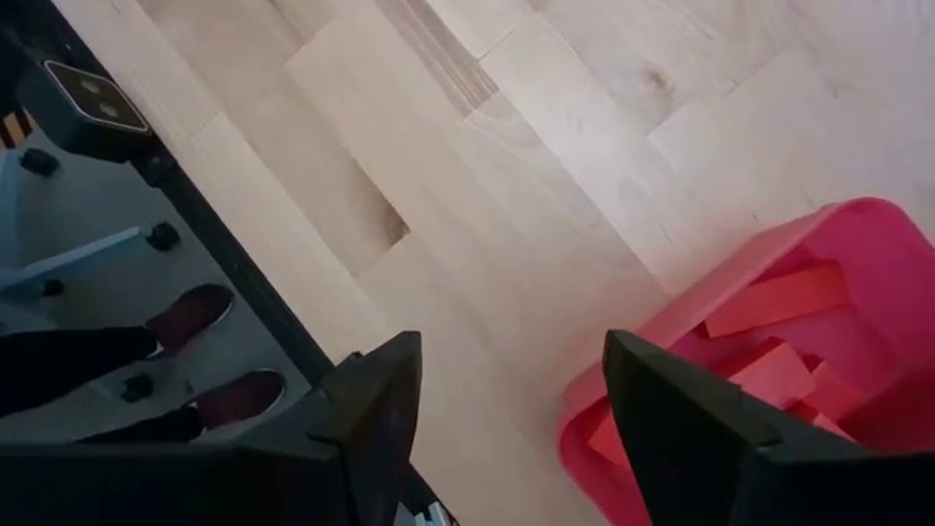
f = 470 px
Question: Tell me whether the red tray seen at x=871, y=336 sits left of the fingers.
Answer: nope

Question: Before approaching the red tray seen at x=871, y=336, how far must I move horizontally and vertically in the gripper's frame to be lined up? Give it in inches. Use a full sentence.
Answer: The in-plane displacement from the gripper axis to the red tray seen at x=871, y=336 amounts to 8 inches to the right and 3 inches down.

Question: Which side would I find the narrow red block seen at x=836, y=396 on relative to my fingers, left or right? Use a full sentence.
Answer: The side of the gripper that the narrow red block seen at x=836, y=396 is on is the right.

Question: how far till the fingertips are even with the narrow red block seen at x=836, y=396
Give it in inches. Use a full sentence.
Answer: In the pointing direction, the distance still to close between the jaws and the narrow red block seen at x=836, y=396 is 5 inches.

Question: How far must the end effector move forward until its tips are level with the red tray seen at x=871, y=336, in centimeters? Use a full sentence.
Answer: Counting only the direction the gripper points, the red tray seen at x=871, y=336 is ahead of the jaw tips by 14 centimeters.

